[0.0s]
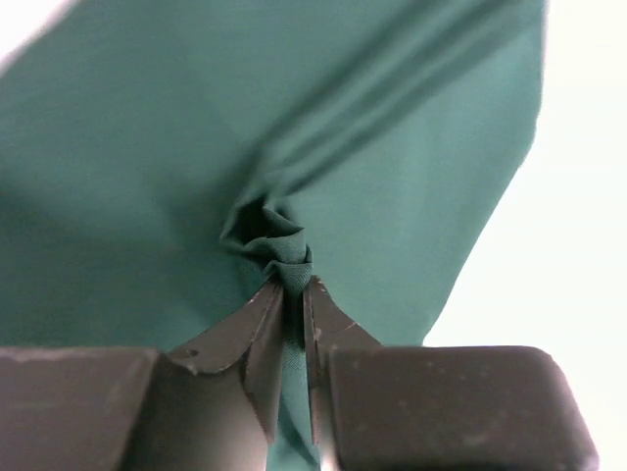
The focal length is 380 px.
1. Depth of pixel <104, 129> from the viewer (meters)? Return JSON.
{"result_m": 0.142}
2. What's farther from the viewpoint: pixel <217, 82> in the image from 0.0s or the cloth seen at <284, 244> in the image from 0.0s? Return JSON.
{"result": "pixel <217, 82> in the image from 0.0s"}
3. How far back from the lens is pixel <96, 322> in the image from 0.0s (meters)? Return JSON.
{"result_m": 0.149}
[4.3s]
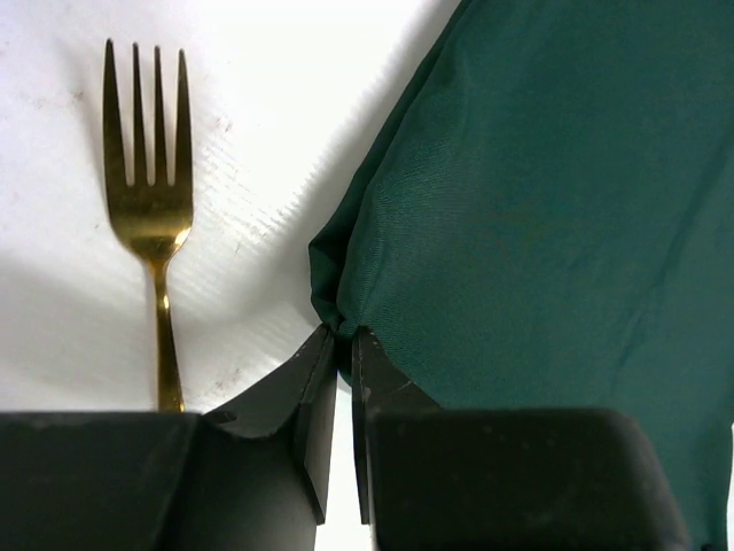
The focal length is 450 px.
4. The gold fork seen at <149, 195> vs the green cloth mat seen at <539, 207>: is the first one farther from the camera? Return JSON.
{"result": false}
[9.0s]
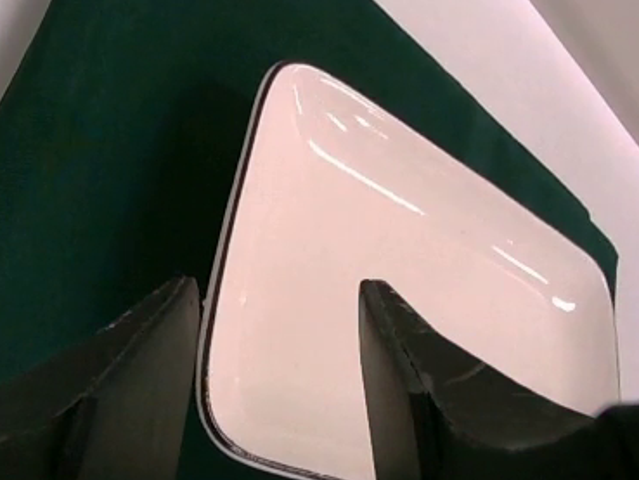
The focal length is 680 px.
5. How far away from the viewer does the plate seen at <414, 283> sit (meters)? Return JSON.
{"result_m": 0.340}
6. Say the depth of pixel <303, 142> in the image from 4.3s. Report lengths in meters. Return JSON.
{"result_m": 0.149}
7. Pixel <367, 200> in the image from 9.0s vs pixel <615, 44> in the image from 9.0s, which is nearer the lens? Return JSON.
{"result": "pixel <367, 200> in the image from 9.0s"}
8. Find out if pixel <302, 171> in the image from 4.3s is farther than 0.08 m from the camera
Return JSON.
{"result": true}
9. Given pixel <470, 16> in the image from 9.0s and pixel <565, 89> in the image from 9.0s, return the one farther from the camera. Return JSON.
{"result": "pixel <565, 89> in the image from 9.0s"}
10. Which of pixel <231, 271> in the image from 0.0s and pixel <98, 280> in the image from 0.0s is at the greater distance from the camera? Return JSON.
{"result": "pixel <231, 271> in the image from 0.0s"}
